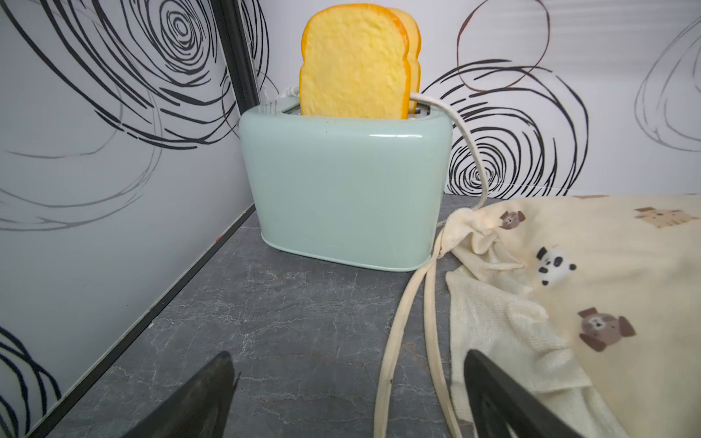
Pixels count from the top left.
The distance from the camera to the spot at pixel (381, 57) is 0.206 m.
Measured from the camera, the farther of the spot at pixel (363, 290) and the spot at pixel (561, 53) is the spot at pixel (561, 53).
The distance from the spot at pixel (558, 279) to the spot at pixel (381, 57) is 0.233 m.
The spot at pixel (279, 222) sits 0.277 m from the camera.
From the viewpoint of this photo, the spot at pixel (410, 350) is 0.222 m away.
Along the camera's viewing axis, the spot at pixel (513, 236) is 0.270 m out.
As the crow flies, the spot at pixel (279, 222) to the spot at pixel (513, 236) is 0.261 m.
The spot at pixel (558, 279) lies at roughly 0.210 m from the camera.
